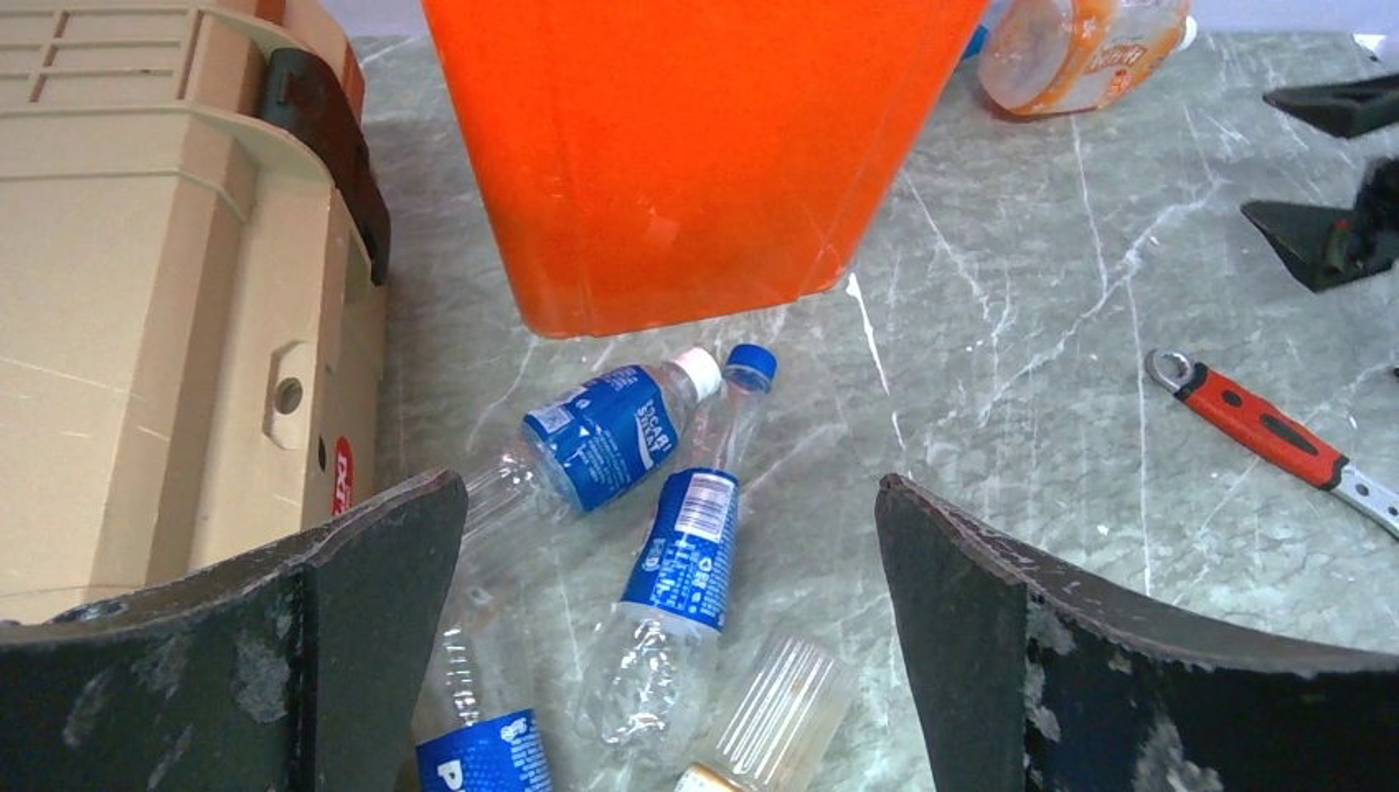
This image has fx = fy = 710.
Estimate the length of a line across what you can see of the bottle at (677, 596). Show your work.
Real size ≈ 22.9 cm
Endpoints: (627, 747), (761, 347)
Size in pixels = sqrt((761 - 627)^2 + (747 - 347)^2) = 422 px
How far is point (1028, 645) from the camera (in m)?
0.081
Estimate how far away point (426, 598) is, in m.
0.128
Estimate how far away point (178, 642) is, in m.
0.068
